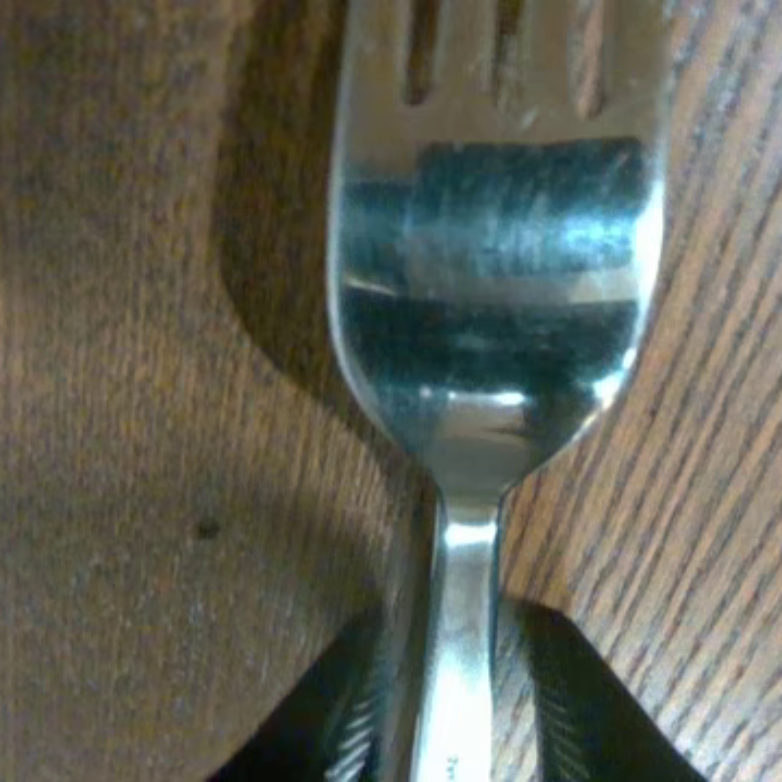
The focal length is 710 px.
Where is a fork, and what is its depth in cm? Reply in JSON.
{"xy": [498, 205], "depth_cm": 6.4}
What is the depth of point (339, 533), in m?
0.09
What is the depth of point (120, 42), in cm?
6.6
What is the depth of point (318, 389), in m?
0.08
